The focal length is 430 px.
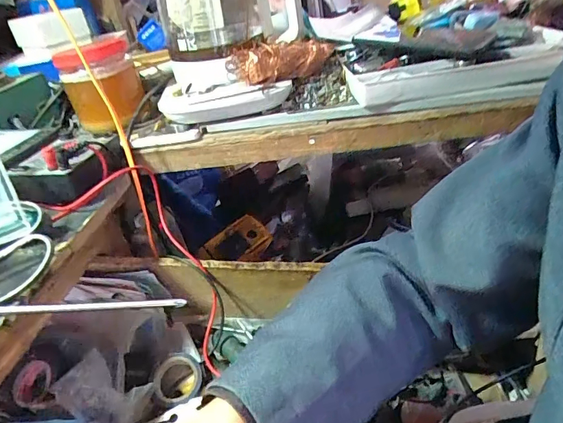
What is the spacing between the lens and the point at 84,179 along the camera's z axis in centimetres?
49.5

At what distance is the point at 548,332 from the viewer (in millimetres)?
245

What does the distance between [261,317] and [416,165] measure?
52.1 centimetres

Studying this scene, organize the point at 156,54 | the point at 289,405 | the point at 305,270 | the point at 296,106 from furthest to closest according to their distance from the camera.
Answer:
the point at 156,54 > the point at 296,106 > the point at 305,270 > the point at 289,405

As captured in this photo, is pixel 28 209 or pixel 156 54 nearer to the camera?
pixel 28 209

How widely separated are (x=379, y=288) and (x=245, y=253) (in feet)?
1.82

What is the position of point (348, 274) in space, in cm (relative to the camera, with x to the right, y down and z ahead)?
(5.5, 5.1, 35.1)

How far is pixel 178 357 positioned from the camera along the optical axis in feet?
1.46

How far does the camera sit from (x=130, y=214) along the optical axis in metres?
0.59

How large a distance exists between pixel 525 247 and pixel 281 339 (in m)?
0.17

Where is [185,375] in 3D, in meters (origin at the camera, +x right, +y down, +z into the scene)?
(-0.101, 0.172, 0.451)

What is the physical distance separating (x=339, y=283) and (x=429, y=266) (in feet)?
0.23

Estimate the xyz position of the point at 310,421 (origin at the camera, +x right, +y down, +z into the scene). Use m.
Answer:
(0.018, 0.129, 0.264)

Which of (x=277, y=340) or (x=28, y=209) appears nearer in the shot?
(x=277, y=340)

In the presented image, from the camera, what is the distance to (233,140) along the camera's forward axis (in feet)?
1.69

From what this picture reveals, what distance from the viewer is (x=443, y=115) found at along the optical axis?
473 millimetres

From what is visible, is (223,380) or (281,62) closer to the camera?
(223,380)

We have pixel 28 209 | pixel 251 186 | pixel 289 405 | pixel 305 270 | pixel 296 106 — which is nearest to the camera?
pixel 289 405

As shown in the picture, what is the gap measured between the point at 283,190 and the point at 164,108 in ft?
1.46

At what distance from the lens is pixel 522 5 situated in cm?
202.8

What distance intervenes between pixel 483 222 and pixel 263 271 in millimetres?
243

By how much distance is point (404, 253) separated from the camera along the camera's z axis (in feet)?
1.14

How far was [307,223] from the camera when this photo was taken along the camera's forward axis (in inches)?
35.97
